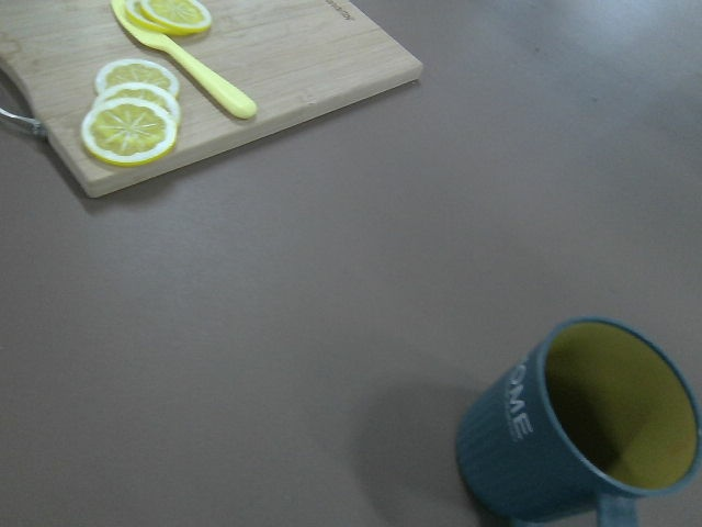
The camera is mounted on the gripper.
In three-dimensional space, how far apart are the spot at pixel (x=574, y=200) and the spot at pixel (x=15, y=403)?
1: 698 millimetres
2: 276 millimetres
3: 439 millimetres

3

How far from the camera would you say the spot at pixel (x=400, y=474) is?
1: 1287 millimetres
2: 598 millimetres
3: 278 millimetres

3

What's the distance from my viewpoint to the spot at pixel (x=465, y=169)?
1: 716 millimetres
2: 445 millimetres

2

Give me the range from the camera to the spot at pixel (x=15, y=403).
1: 252 millimetres
2: 131 millimetres

1

Give me the range from the camera to the spot at pixel (x=608, y=212).
1: 460 millimetres
2: 293 millimetres
3: 187 millimetres

1

